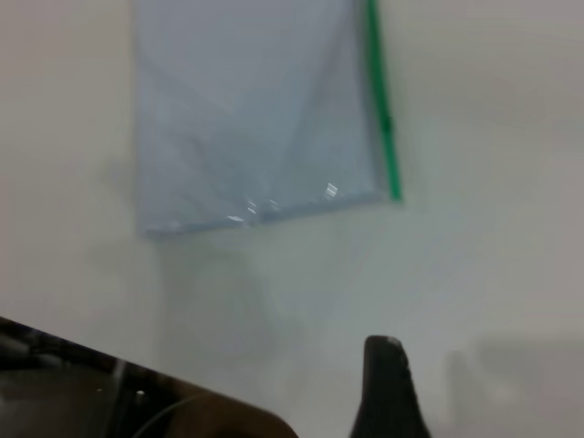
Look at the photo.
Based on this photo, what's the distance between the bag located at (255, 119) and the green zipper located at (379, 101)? ~10.8 centimeters
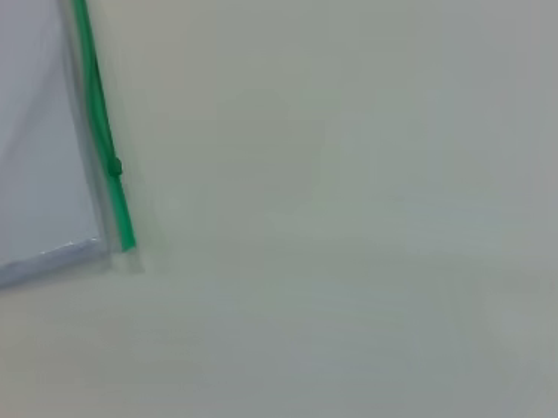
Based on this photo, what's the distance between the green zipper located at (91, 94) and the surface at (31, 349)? ~18.2 centimeters
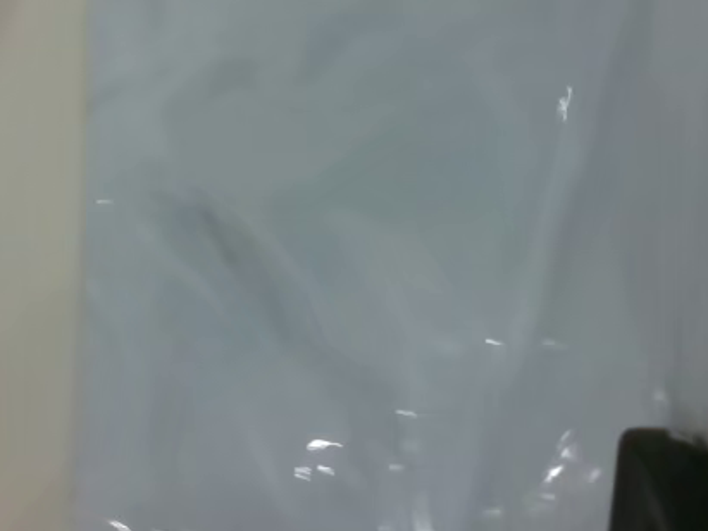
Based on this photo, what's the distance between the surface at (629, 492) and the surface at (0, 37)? ~26.0 centimeters
